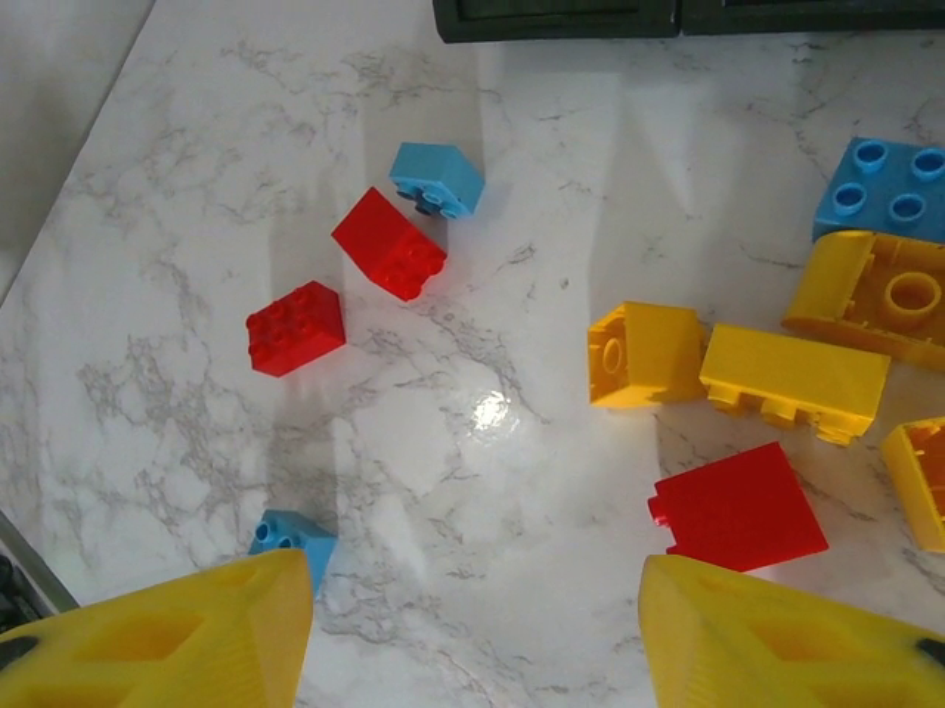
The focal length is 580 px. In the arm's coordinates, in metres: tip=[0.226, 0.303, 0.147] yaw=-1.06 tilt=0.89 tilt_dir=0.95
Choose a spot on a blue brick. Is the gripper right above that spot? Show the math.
Blue brick: pixel (882, 183)
Going straight down, the gripper lands at: (653, 576)
Gap right in the image ≈ 0.089 m
Gap up in the image ≈ 0.118 m
Image right, in the arm's axes = (cos(yaw), sin(yaw)) = (cos(-1.06), sin(-1.06)) = (0.489, -0.872)
Image up, in the arm's axes = (-sin(yaw), cos(yaw)) = (0.872, 0.489)
Move = gap right × image right + gap up × image up = 0.089 × (0.489, -0.872) + 0.118 × (0.872, 0.489) = (0.146, -0.020) m
New position = tip + move = (0.226, 0.303) + (0.146, -0.020) = (0.372, 0.283) m
Length of the move = √(0.146² + (-0.020)²) = 0.147 m
Lined up (within 0.02 m)? 0.147 ≥ 0.02, so no
